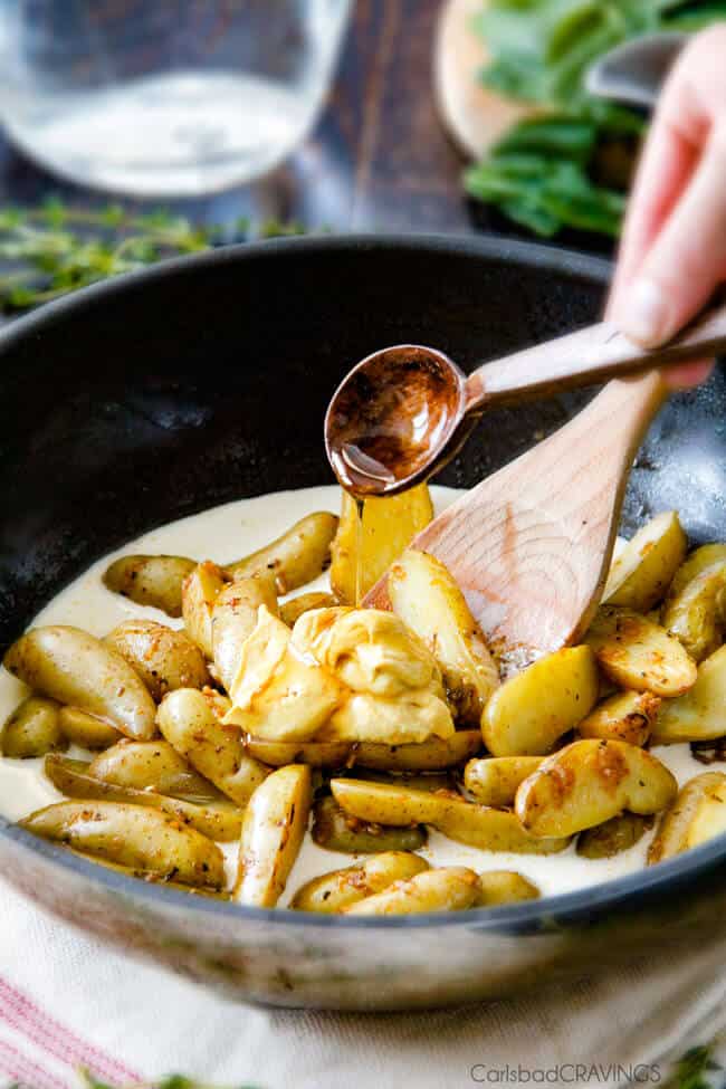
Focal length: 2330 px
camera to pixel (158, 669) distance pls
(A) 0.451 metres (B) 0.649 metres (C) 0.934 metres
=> B
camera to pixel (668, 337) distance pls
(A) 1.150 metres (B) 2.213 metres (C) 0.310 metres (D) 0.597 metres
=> D
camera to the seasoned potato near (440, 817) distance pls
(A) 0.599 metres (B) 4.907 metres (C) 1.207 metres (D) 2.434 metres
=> A
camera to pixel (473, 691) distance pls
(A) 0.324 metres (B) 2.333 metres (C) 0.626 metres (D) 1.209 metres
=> C
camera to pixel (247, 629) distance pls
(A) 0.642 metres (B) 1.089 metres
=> A
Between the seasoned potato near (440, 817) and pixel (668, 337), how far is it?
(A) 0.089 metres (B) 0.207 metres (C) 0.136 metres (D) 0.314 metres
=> C
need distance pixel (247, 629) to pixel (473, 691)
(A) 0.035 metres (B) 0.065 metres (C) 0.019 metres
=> B
